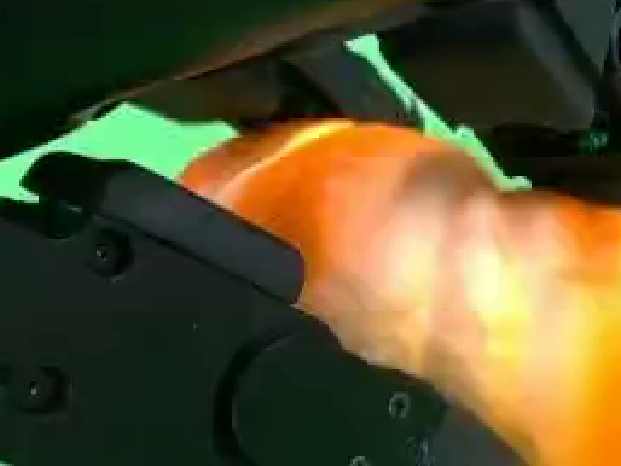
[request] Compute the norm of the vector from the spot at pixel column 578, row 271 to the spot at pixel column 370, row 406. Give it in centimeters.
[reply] Approx. 4.8cm.
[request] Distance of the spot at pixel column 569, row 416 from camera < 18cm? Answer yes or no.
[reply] Yes.
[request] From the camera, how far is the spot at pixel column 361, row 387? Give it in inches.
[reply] Approx. 4.1in.
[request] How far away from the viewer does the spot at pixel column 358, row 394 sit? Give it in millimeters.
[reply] Approx. 104mm.
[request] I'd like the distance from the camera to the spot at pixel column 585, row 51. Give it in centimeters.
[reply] Approx. 11.6cm.
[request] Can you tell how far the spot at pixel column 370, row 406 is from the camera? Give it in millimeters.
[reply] Approx. 105mm.
